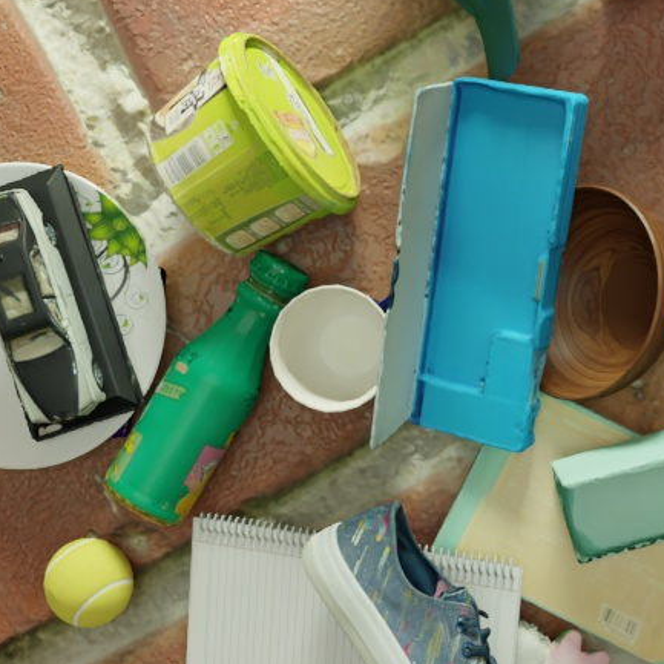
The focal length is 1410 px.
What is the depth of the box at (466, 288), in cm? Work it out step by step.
Edges: (504, 83), (449, 435)
Real span across the view ≈ 23.3 cm
Apparent span = √((504 - 449)² + (435 - 83)²) = 356 px
Depth = focal length · real span / apparent span = 1410 · 23.3 / 356 = 92.3 cm
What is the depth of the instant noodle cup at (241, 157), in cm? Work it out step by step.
Edges: (232, 33), (338, 215)
Real span across the view ≈ 14.8 cm
Apparent span = √((338 - 232)² + (215 - 33)²) = 211 px
Depth = focal length · real span / apparent span = 1410 · 14.8 / 211 = 98.9 cm
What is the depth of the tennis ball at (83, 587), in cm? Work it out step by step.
Edges: (42, 582), (134, 582)
Real span across the view ≈ 6.8 cm
Apparent span = 134 - 42 = 92 px
Depth = focal length · real span / apparent span = 1410 · 6.8 / 92 = 104.2 cm
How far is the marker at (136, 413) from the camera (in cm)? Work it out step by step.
Edges: (168, 270), (121, 438)
Real span across the view ≈ 13.2 cm
Apparent span = √((168 - 121)² + (438 - 270)²) = 174 px
Depth = focal length · real span / apparent span = 1410 · 13.2 / 174 = 107.0 cm
